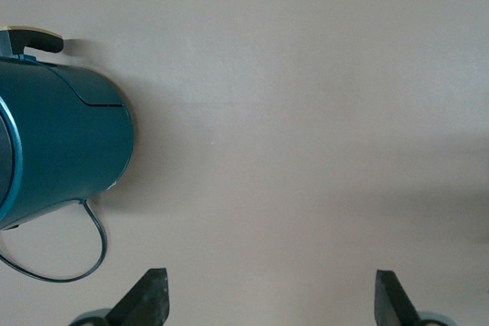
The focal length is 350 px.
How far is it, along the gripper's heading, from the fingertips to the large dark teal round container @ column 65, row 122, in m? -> 0.298
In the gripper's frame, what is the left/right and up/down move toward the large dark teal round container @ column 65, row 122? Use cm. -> 28.7 left; 8.6 up
